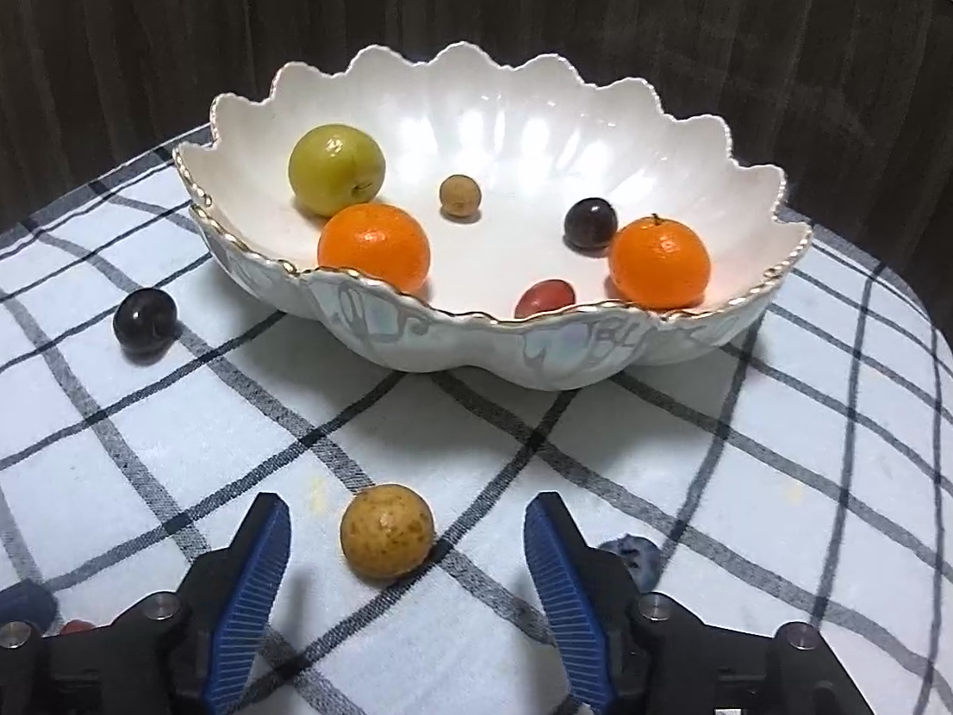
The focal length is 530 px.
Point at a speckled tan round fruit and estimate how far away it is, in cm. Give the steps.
Position in the image: (388, 532)
Opposite edges: (364, 488), (408, 575)
Apparent size = √((408 - 364)² + (575 - 488)²) = 97 px
Actual size ≈ 2.7 cm
Distance = focal length · actual size / apparent size = 530 · 2.7 / 97 = 14.8 cm
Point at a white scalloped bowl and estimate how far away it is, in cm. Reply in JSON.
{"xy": [702, 147], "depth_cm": 25.1}
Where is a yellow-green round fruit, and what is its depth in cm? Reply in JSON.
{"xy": [335, 170], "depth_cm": 23.6}
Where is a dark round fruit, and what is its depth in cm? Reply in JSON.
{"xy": [592, 223], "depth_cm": 24.1}
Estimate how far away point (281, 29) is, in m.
0.825
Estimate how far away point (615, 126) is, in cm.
29.3
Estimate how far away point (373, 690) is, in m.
0.120
